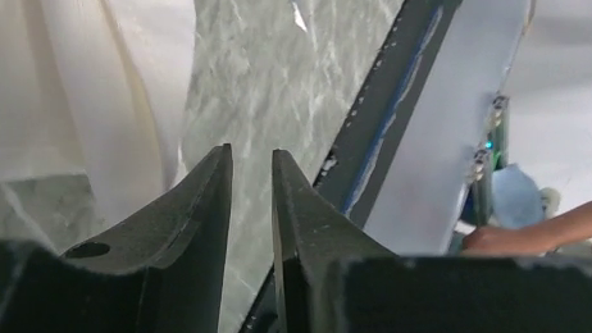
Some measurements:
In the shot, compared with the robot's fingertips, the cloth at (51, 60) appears higher.
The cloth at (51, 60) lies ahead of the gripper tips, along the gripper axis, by 32 mm.
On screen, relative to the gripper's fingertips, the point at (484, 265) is lower.
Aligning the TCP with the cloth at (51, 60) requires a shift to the left.
